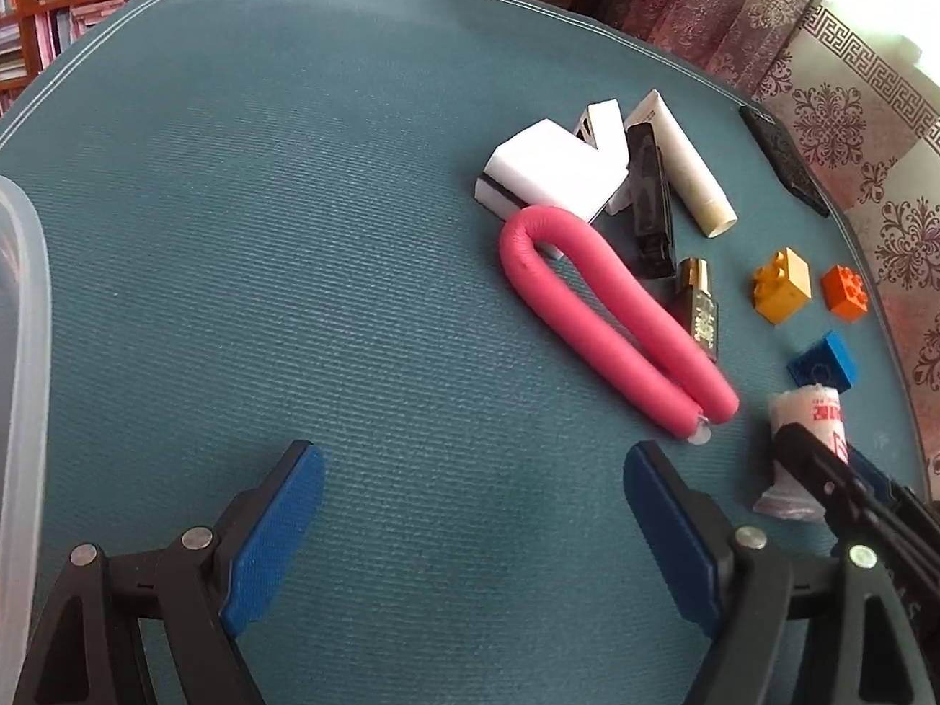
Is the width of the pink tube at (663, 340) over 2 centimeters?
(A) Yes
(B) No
A
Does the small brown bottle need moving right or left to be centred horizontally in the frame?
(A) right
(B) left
B
